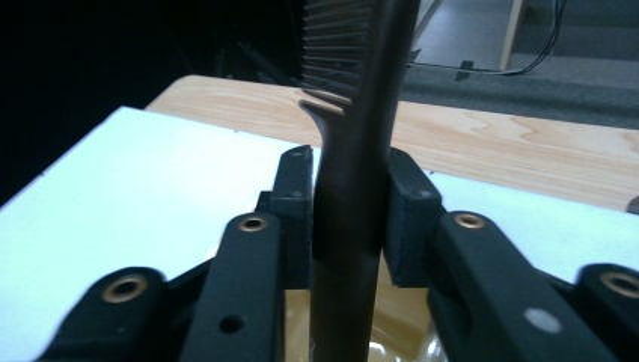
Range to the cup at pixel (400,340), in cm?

18.5 cm or so.

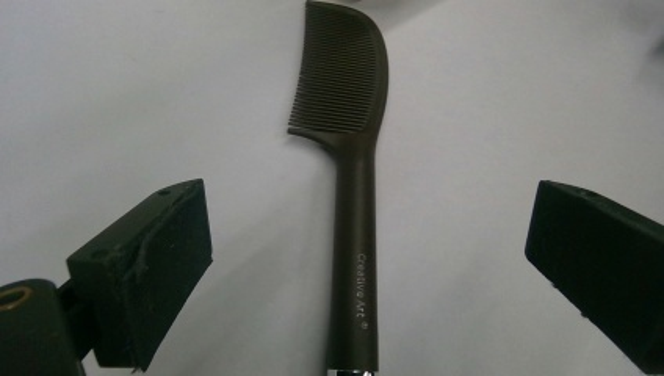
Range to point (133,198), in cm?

14.5 cm or so.

